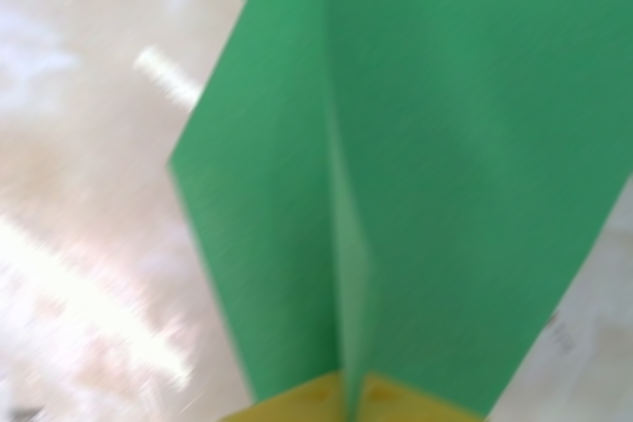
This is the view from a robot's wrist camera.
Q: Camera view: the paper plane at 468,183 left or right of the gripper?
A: right
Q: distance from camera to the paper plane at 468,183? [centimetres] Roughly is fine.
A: 10
